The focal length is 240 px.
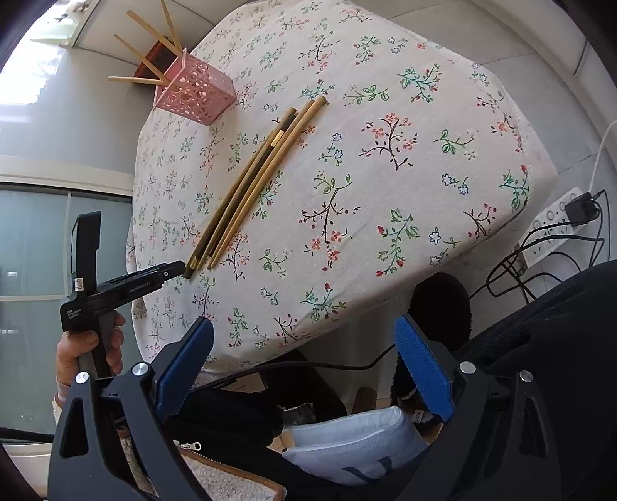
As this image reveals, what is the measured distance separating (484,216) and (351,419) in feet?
0.970

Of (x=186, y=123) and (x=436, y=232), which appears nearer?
(x=436, y=232)

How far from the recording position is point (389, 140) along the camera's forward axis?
0.586 feet

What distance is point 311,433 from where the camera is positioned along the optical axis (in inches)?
11.48

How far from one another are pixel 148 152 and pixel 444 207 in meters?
0.598

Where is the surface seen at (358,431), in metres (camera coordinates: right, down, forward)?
(0.073, 0.242, 0.252)

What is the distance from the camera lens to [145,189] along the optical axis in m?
0.431

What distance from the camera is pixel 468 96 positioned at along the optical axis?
13.5cm

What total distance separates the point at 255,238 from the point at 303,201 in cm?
6.8

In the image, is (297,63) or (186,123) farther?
(186,123)

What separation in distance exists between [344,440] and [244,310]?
0.236 metres

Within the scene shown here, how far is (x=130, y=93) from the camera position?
2.132 feet

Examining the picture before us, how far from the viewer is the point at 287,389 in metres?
0.457

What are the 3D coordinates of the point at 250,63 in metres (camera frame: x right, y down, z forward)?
(-0.083, -0.295, 0.273)

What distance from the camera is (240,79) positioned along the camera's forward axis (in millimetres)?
281

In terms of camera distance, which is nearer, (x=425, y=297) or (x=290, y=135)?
(x=290, y=135)

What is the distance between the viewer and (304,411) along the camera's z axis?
42.5 centimetres

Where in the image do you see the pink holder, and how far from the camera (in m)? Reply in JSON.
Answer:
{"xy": [195, 94], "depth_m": 0.244}
